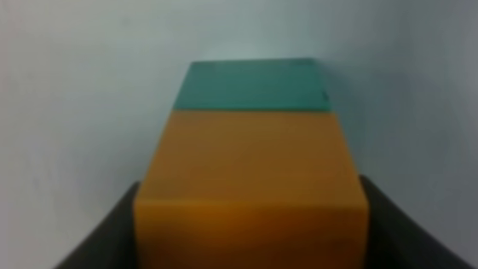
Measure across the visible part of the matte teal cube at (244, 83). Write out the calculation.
Real size ~ 4.0 cm
Edge pixels: (183, 83), (324, 85)
Size in the image = sqrt((324 - 183)**2 + (85 - 83)**2) = 141 px
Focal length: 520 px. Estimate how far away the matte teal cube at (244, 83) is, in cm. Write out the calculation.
Depth = focal length * real size / size in the image = 520 * 4.0 / 141 = 14.8 cm
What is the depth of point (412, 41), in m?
0.16
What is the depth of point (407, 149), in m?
0.17
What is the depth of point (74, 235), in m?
0.10
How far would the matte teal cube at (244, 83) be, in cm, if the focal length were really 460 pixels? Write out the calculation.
Depth = focal length * real size / size in the image = 460 * 4.0 / 141 = 13.0 cm
